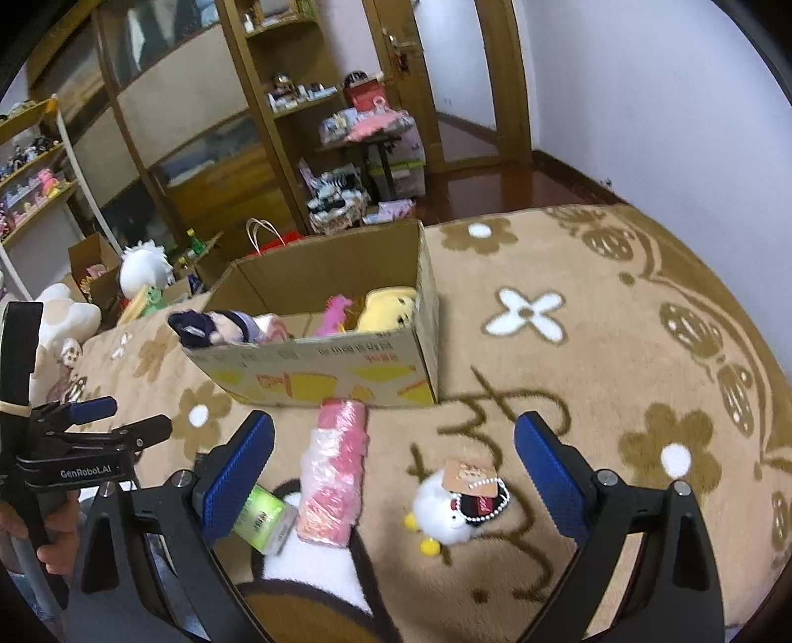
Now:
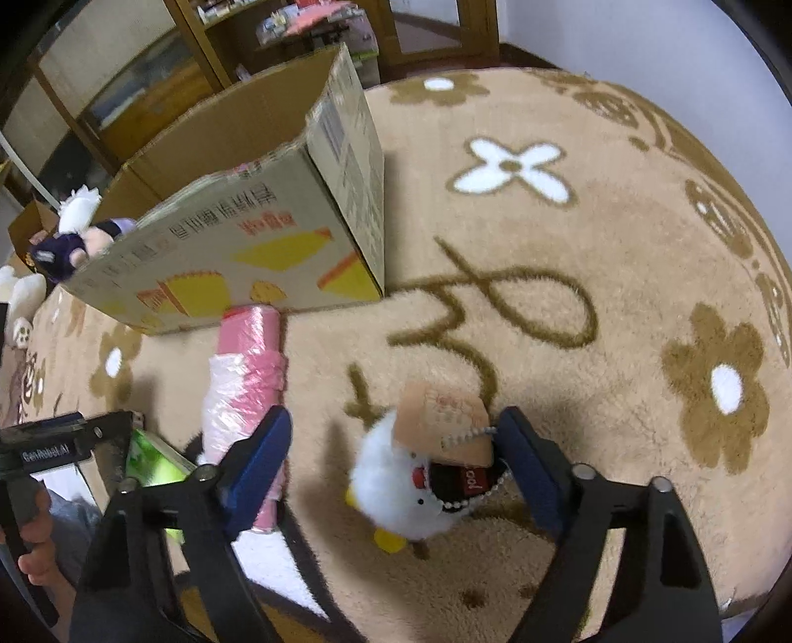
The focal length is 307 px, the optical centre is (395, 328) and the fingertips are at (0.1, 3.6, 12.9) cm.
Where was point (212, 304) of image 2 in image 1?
[314, 394]
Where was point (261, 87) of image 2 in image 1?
[358, 241]
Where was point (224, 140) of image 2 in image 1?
[324, 269]
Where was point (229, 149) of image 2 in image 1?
[327, 276]
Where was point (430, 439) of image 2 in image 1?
[462, 484]
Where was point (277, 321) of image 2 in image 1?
[364, 412]
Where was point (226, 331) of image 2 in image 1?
[326, 413]
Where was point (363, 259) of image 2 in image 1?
[429, 383]
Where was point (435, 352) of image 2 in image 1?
[466, 439]
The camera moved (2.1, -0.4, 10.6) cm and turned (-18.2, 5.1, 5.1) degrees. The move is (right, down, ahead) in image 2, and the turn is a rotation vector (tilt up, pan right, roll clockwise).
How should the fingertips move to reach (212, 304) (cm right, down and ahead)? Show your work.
Same point in image 1: (314, 394)
Lens distortion: too large to triangulate
Depth ~ 17.2 cm
Right of the camera ~ -11.8 cm
Down from the camera ~ -1.5 cm
Offset = (right, down, depth) - fingertips = (-11.8, -1.5, 17.2) - (0.1, 3.6, 12.9) = (-11.9, -5.1, 4.3) cm
Is that point where the fingertips would close? no
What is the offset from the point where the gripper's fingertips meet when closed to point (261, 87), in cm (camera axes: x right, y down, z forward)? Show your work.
Same point in image 1: (358, 241)
Lens distortion: too large to triangulate
Depth ~ 15.4 cm
Right of the camera ~ -9.7 cm
Down from the camera ~ -17.5 cm
Offset = (right, down, depth) - fingertips = (-9.7, -17.5, 15.4) - (0.1, 3.6, 12.9) = (-9.8, -21.1, 2.5) cm
Is that point where the fingertips would close? no
